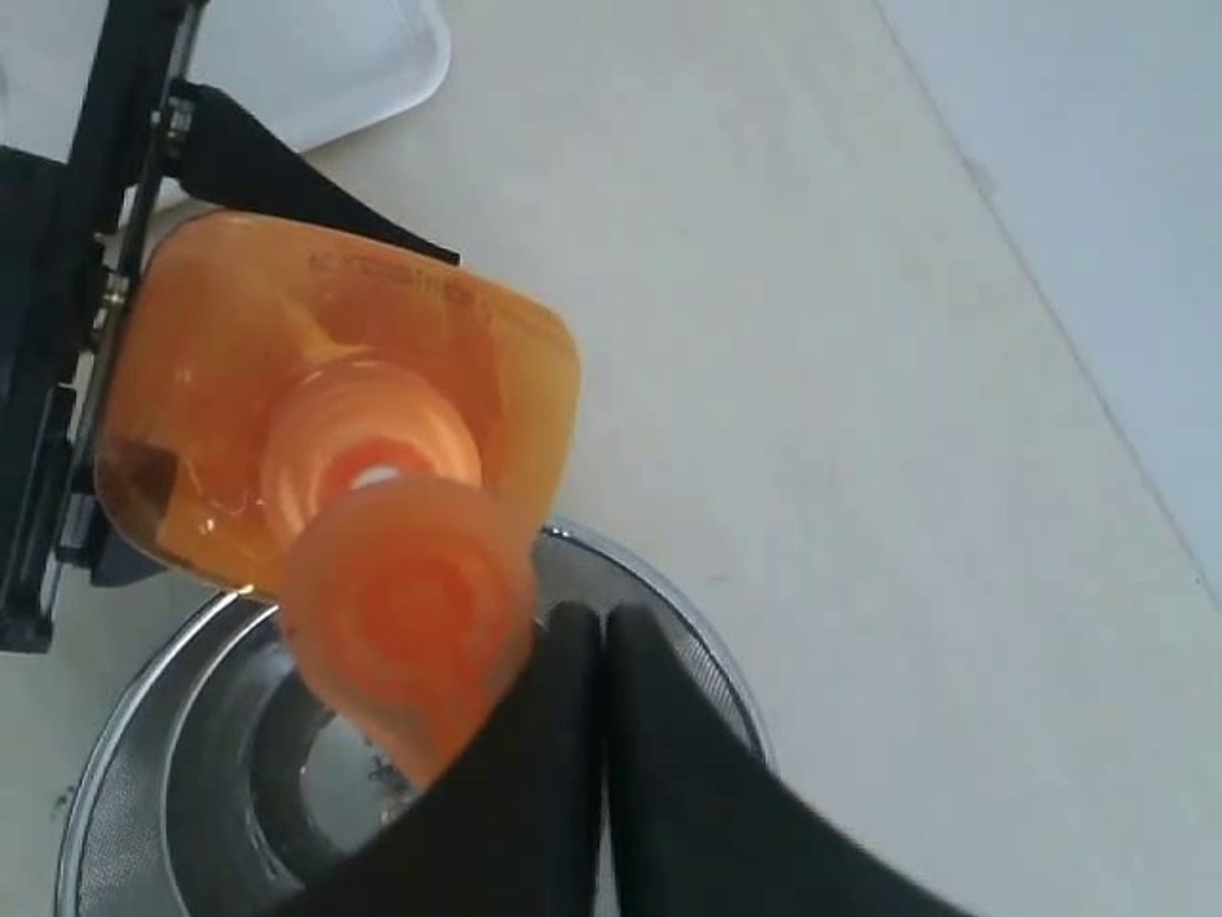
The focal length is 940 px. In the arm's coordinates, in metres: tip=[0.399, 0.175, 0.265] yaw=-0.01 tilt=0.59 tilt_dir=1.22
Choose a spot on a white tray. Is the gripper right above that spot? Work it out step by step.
White tray: pixel (325, 67)
Going straight down, the gripper lands at: (454, 624)
Gap right in the image ≈ -0.062 m
Gap up in the image ≈ 0.223 m
Image right, in the arm's axes = (cos(yaw), sin(yaw)) = (cos(-0.01), sin(-0.01)) = (1.000, -0.010)
Image up, in the arm's axes = (-sin(yaw), cos(yaw)) = (0.010, 1.000)
Move = gap right · image right + gap up · image up = -0.062 · (1.000, -0.010) + 0.223 · (0.010, 1.000) = (-0.060, 0.224) m
Target = tip + move = (0.399, 0.175) + (-0.060, 0.224) = (0.339, 0.399) m
Length of the move = √((-0.060)² + 0.224²) = 0.232 m
Lined up (within 0.02 m)? 0.232 ≥ 0.02, so no
